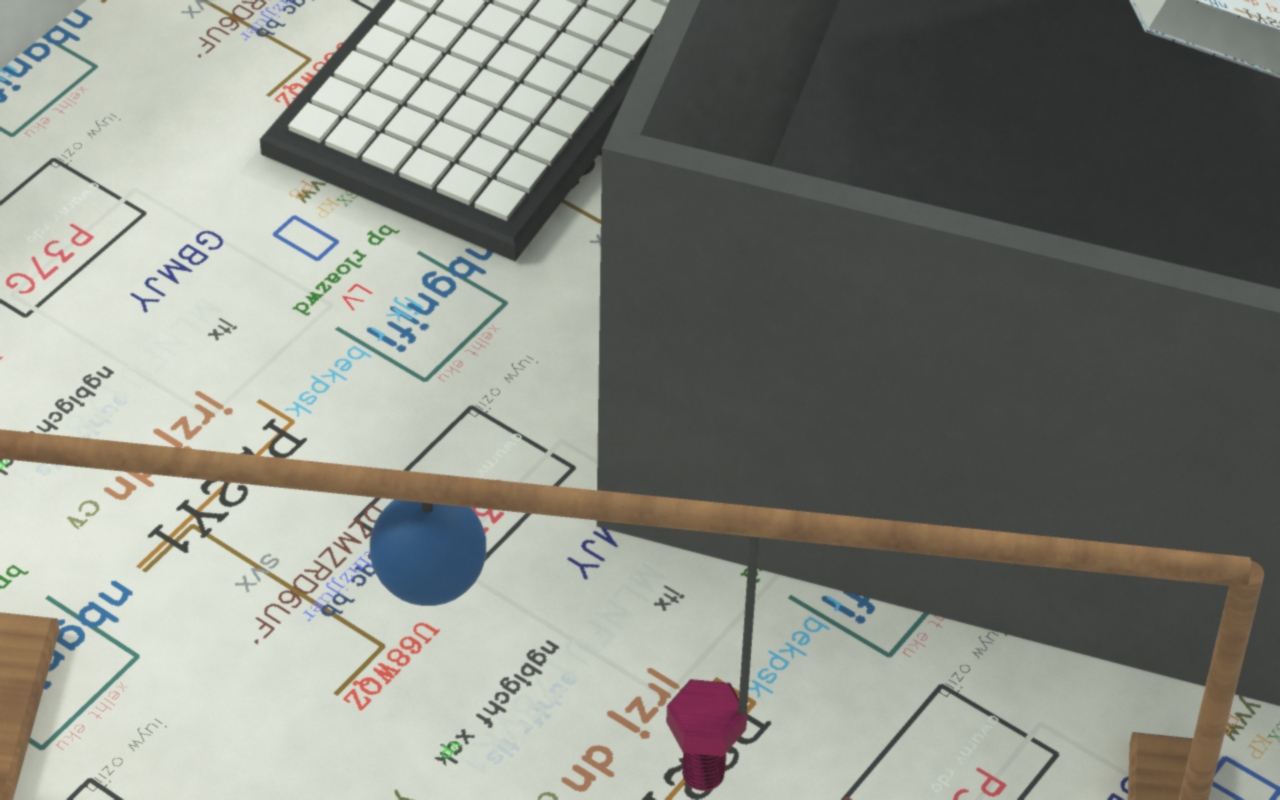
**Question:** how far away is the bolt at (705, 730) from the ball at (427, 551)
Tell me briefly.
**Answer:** Around 0.4 ft, point to point.

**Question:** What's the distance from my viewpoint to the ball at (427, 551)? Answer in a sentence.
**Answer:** That's 3.9 ft.

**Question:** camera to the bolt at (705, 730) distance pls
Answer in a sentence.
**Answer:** Its depth is about 4.1 ft.

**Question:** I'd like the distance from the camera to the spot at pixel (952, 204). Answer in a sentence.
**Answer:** The depth is 5.2 ft.

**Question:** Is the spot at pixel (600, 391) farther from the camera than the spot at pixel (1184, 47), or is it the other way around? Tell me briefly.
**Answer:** The spot at pixel (1184, 47), I'd say.

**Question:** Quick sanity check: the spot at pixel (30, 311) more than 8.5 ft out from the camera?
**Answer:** no

